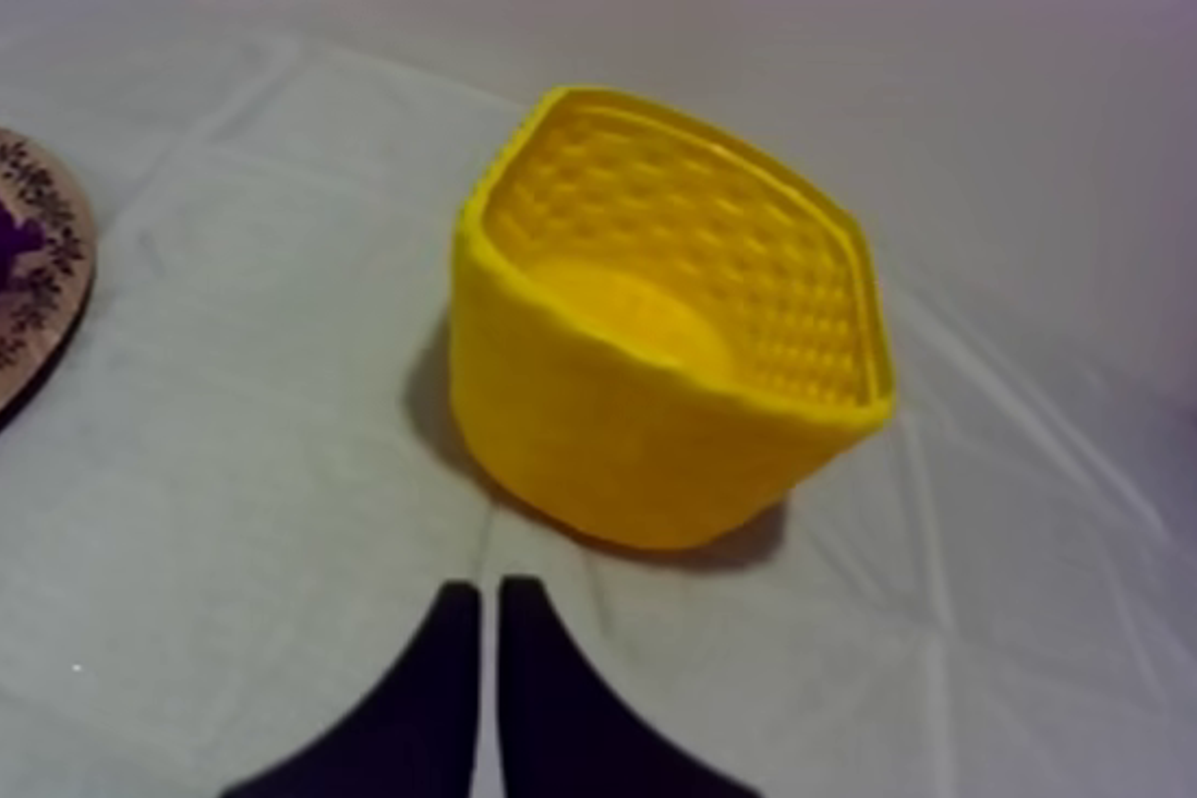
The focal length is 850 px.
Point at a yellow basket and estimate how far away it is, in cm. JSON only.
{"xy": [731, 323], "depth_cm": 46.2}
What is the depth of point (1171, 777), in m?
0.344
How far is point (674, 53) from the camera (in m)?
0.582
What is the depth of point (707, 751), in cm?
29.2
